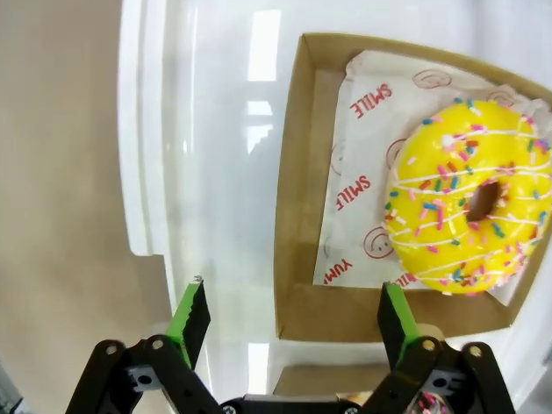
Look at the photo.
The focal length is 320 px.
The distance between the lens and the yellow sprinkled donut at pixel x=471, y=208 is 0.13 m.
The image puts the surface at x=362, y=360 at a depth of 0.18 m.
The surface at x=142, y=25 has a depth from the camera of 0.11 m.
